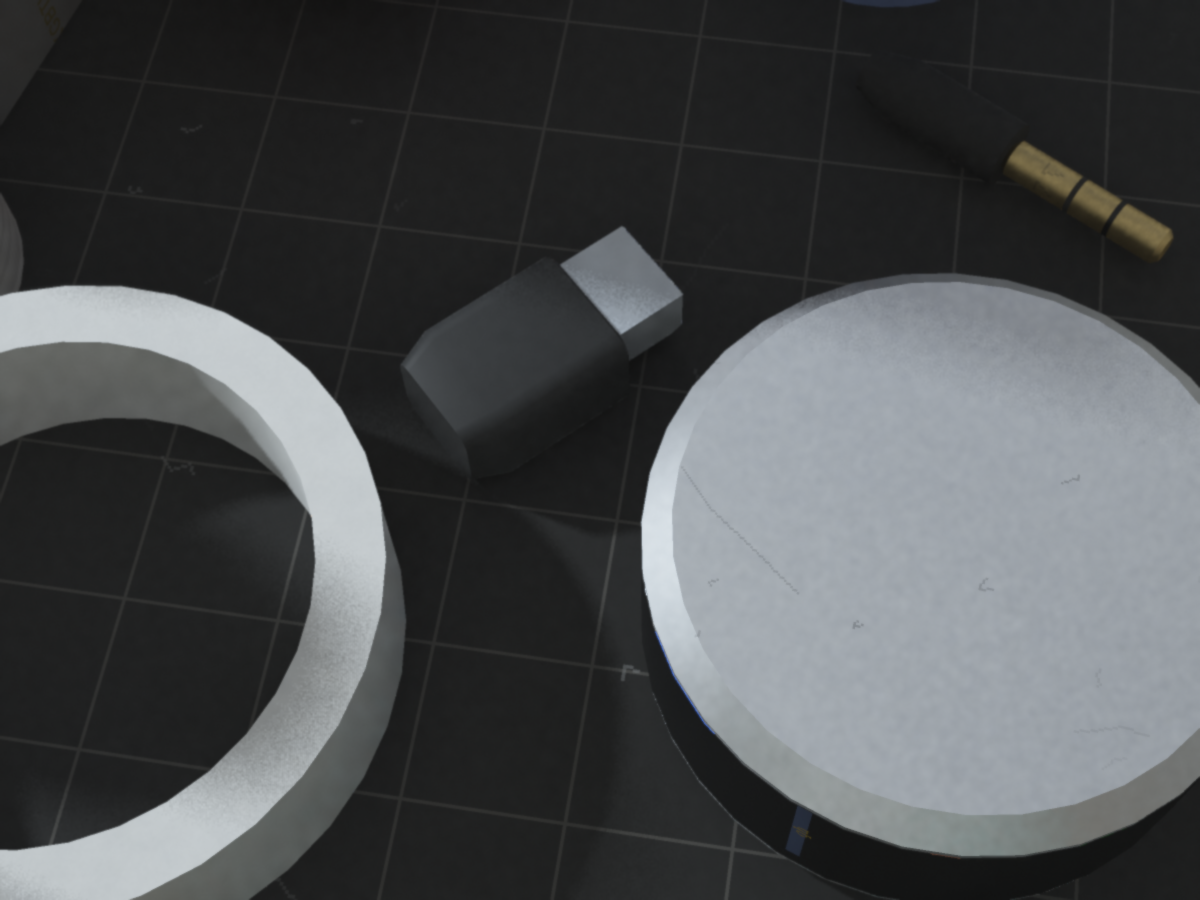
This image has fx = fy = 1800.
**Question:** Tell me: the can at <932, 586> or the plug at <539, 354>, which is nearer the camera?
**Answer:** The can.

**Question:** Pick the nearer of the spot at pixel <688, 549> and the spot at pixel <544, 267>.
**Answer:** The spot at pixel <688, 549>.

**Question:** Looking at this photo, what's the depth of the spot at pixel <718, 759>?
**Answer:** Around 237 millimeters.

